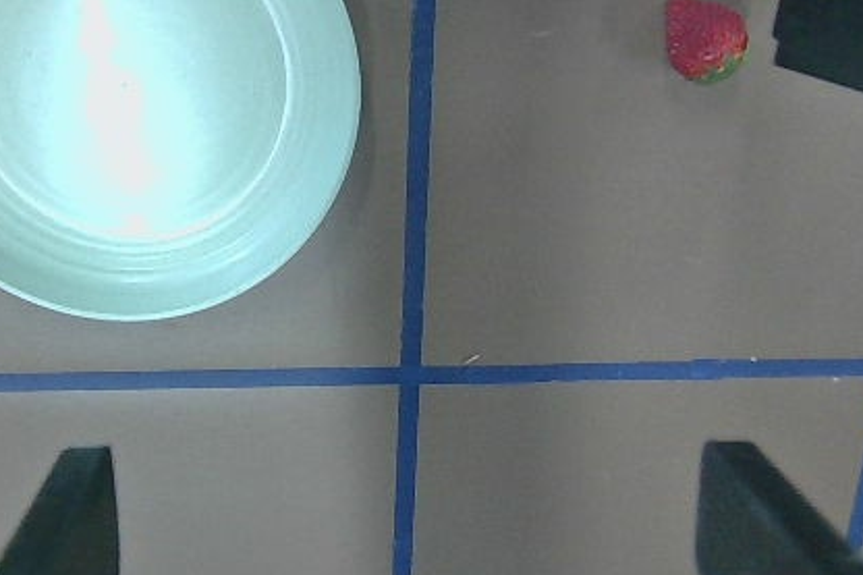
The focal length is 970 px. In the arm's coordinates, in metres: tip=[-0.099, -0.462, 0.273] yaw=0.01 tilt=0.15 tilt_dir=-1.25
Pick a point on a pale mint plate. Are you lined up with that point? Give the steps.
Pale mint plate: at (115, 73)
Going straight down, the gripper lands at: (348, 111)
Error right in the image ≈ -0.097 m
Error up in the image ≈ 0.017 m
Image right, in the arm's axes = (cos(yaw), sin(yaw)) = (cos(0.01), sin(0.01)) = (1.000, 0.010)
Image up, in the arm's axes = (-sin(yaw), cos(yaw)) = (-0.010, 1.000)
Move = error right × image right + error up × image up = -0.097 × (1.000, 0.010) + 0.017 × (-0.010, 1.000) = (-0.097, 0.016) m
New position = tip + move = (-0.099, -0.462) + (-0.097, 0.016) = (-0.196, -0.446) m
Distance to move = √((-0.097)² + 0.016²) = 0.098 m
Lined up (within 0.02 m)? 0.098 ≥ 0.02, so no
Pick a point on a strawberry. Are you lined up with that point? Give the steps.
Strawberry: at (704, 32)
Going straight down, the gripper lands at: (348, 111)
Error right in the image ≈ 0.142 m
Error up in the image ≈ 0.030 m
Image right, in the arm's axes = (cos(yaw), sin(yaw)) = (cos(0.01), sin(0.01)) = (1.000, 0.010)
Image up, in the arm's axes = (-sin(yaw), cos(yaw)) = (-0.010, 1.000)
Move = error right × image right + error up × image up = 0.142 × (1.000, 0.010) + 0.030 × (-0.010, 1.000) = (0.142, 0.031) m
New position = tip + move = (-0.099, -0.462) + (0.142, 0.031) = (0.043, -0.431) m
Distance to move = √(0.142² + 0.031²) = 0.145 m
Lined up (within 0.02 m)? 0.145 ≥ 0.02, so no
